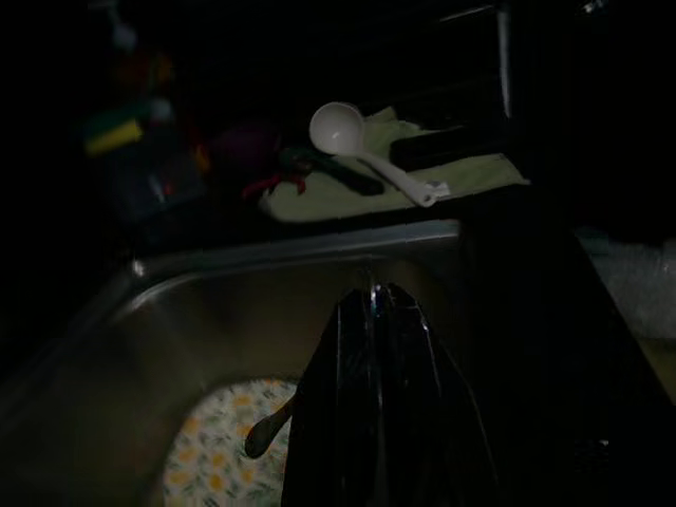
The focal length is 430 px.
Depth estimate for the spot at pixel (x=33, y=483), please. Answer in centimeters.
That's 35.9 cm.
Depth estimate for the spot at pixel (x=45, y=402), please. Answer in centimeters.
Close to 37.8 cm.
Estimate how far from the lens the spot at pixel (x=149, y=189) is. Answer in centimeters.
Around 57.6 cm.
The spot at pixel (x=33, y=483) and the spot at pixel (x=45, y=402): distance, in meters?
They're about 0.063 m apart.
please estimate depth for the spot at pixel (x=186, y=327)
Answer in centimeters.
About 49.7 cm.
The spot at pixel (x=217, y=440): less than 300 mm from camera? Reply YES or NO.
NO
